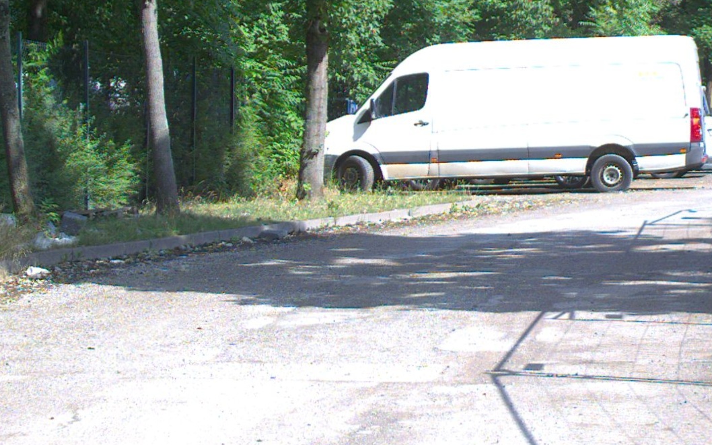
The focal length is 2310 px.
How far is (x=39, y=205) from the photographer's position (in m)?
24.2

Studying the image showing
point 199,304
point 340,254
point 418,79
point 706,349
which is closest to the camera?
point 706,349

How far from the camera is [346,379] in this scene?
12895 millimetres

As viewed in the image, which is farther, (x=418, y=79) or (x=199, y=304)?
(x=418, y=79)

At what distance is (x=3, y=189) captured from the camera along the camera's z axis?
2142cm

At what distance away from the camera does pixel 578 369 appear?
518 inches

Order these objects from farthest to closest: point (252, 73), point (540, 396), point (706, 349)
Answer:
point (252, 73), point (706, 349), point (540, 396)

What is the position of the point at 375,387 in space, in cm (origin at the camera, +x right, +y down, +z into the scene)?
(11, 89, 1261)

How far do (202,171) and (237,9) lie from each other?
538 cm

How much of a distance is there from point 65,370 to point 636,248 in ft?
30.8

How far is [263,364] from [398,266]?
6.86 metres

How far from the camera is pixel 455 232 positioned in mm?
24720

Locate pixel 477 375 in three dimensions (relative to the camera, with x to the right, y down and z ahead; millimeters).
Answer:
(685, 858, 13011)

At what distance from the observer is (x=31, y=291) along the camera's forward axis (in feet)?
58.8

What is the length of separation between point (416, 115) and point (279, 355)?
25.8 meters

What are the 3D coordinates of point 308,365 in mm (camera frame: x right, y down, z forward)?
(-277, 829, 13560)

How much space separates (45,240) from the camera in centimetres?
2047

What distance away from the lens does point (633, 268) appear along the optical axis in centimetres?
1942

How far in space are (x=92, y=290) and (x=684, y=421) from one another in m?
7.79

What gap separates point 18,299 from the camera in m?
17.2

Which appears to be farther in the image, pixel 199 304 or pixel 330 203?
pixel 330 203

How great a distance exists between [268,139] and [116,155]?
10.3 metres

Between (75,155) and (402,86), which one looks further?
(402,86)
